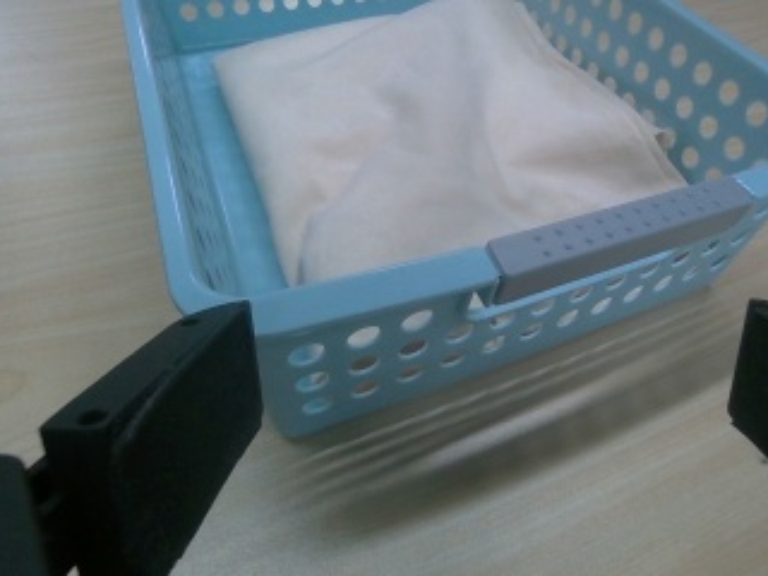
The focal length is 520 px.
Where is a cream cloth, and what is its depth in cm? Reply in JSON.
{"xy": [435, 138], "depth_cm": 21.5}
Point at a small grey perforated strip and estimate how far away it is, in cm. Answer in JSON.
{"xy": [553, 255], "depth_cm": 12.1}
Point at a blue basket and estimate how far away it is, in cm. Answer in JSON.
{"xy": [373, 337], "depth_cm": 14.3}
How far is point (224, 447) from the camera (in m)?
0.080
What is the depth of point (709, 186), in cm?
14.2
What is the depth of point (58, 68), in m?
0.294
